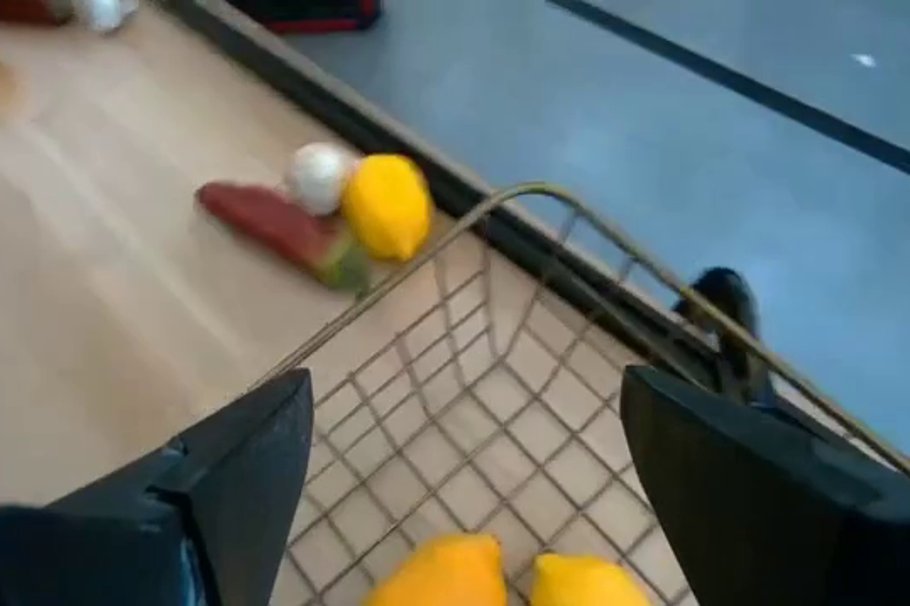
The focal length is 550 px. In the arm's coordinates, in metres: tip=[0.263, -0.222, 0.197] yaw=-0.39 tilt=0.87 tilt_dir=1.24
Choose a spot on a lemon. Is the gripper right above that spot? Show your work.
Lemon: at (581, 583)
Going straight down, the gripper lands at: (458, 528)
Offset right in the image ≈ 0.050 m
Offset up in the image ≈ -0.028 m
Image right, in the arm's axes = (cos(yaw), sin(yaw)) = (cos(-0.39), sin(-0.39)) = (0.925, -0.380)
Image up, in the arm's axes = (-sin(yaw), cos(yaw)) = (0.380, 0.925)
Move = offset right · image right + offset up · image up = 0.050 · (0.925, -0.380) + (-0.028) · (0.380, 0.925) = (0.036, -0.045) m
Goal = tip + move = (0.263, -0.222) + (0.036, -0.045) = (0.299, -0.267) m
Length of the move = √(0.036² + (-0.045)²) = 0.058 m
Lined up (within 0.02 m)? 0.058 ≥ 0.02, so no
